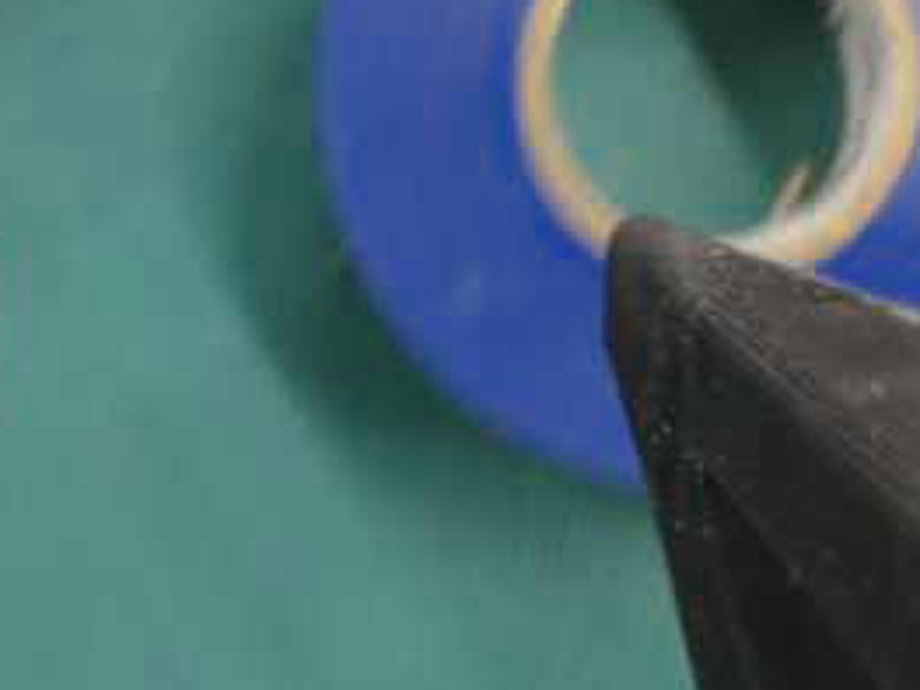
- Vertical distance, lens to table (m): 0.226
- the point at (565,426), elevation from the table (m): 0.018
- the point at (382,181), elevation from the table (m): 0.018
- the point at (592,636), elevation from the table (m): 0.000
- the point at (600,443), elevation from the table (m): 0.018
